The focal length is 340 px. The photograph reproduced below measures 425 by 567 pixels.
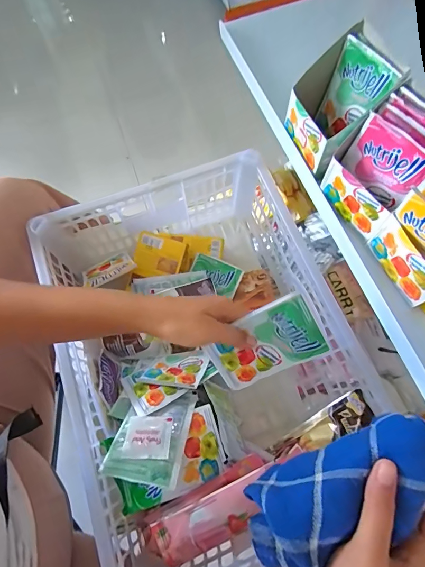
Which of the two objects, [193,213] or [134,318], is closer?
[134,318]

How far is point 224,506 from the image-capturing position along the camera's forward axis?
1.101ft

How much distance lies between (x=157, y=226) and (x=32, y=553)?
407mm

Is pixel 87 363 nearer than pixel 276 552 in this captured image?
No

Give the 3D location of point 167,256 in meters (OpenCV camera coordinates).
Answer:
(-0.066, -0.039, 0.489)

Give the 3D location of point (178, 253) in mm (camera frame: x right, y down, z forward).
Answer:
(-49, -44, 490)

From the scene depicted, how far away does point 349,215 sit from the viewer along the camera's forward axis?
360 mm

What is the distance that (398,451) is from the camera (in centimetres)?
22.3

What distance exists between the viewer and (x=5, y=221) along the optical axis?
46.1 cm

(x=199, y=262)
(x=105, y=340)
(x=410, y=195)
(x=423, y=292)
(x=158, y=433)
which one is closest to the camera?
(x=410, y=195)

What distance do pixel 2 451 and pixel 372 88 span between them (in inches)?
19.90

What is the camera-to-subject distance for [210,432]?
1.260 feet

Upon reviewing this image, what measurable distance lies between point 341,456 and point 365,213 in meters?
0.23

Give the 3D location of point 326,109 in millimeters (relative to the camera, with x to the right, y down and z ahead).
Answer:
(133, -202, 392)

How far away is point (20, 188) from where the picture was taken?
45.8 cm

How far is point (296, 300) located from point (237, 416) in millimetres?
222

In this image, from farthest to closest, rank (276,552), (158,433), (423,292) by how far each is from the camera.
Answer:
(158,433)
(423,292)
(276,552)

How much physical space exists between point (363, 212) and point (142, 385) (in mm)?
321

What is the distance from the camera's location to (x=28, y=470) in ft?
1.16

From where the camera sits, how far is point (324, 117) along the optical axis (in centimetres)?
40.0

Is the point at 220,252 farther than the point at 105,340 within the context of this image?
Yes

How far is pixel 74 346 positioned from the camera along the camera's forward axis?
391mm

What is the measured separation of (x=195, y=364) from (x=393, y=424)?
251 mm
